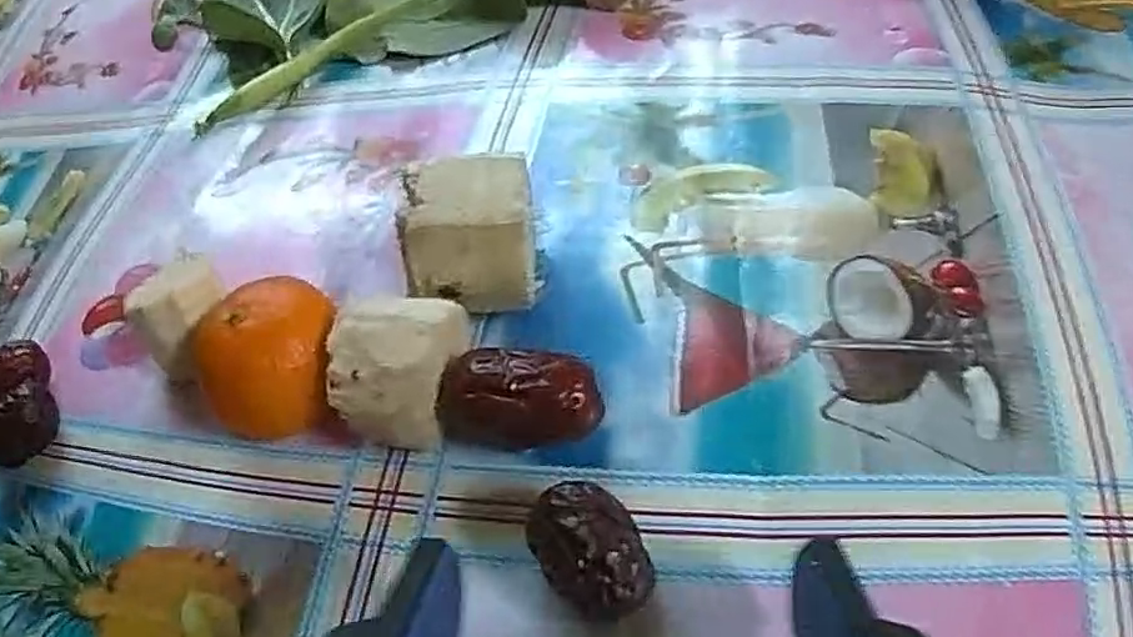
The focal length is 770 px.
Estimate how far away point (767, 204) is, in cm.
18.4
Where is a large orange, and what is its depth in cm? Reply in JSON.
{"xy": [259, 346], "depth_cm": 14.0}
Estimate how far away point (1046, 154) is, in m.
0.184
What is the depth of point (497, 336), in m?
0.169
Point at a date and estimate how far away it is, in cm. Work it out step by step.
Pixel: (495, 396)
Edge pixels: (439, 394), (604, 405)
Size in the image = √((604 − 439)² + (405 − 394)²) = 165 px
Real size ≈ 3.1 cm
Depth = focal length × real size ÷ size in the image = 770 × 3.1 ÷ 165 = 14.5 cm
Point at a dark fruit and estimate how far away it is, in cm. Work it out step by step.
Pixel: (585, 543)
Edge pixels: (555, 485), (624, 616)
Size in the image = √((624 − 555)² + (616 − 485)²) = 148 px
Real size ≈ 2.5 cm
Depth = focal length × real size ÷ size in the image = 770 × 2.5 ÷ 148 = 13.0 cm
